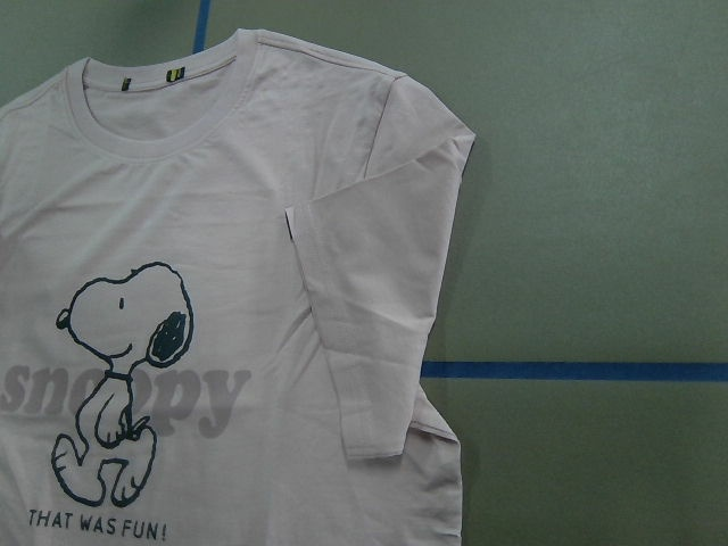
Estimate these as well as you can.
(1) I'd like the distance from the camera to pixel 93,520.
Solution: 0.357 m
(2) Would you say pixel 658,329 sits under 0.69 m away from the camera? Return a boolean.
Solution: true
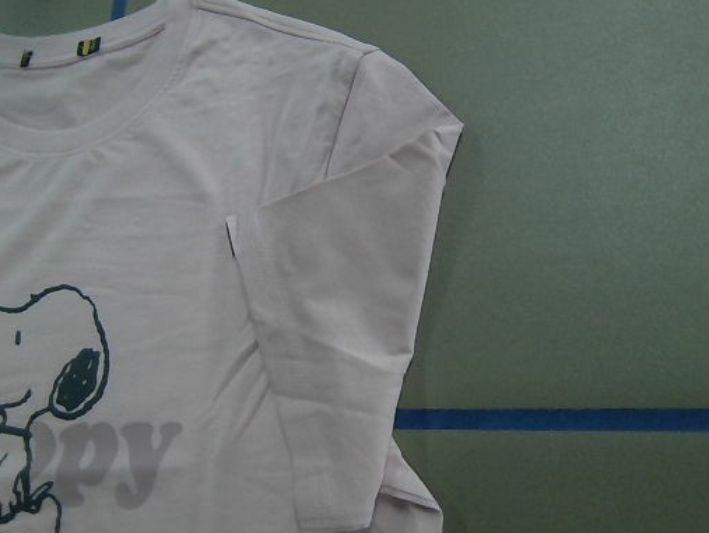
(3) I'd like the distance from the camera to pixel 259,277.
Solution: 0.354 m
(4) Would you say pixel 575,418 sits under 0.2 m away from the camera? Return a boolean.
Solution: false
